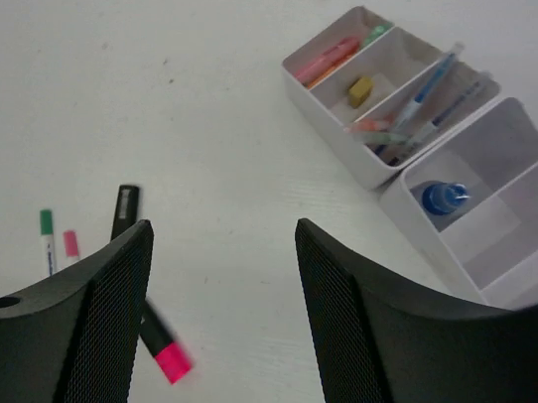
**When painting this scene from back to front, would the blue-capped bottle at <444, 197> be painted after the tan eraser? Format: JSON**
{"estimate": "yes"}

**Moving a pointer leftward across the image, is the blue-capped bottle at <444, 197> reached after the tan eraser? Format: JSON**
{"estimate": "no"}

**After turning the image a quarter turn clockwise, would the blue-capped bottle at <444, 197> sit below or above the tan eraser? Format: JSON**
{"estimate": "below"}

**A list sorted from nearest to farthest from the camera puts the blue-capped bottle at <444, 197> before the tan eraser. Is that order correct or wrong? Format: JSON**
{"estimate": "correct"}

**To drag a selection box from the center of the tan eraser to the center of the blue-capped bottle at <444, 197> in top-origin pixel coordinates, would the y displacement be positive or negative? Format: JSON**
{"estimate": "positive"}

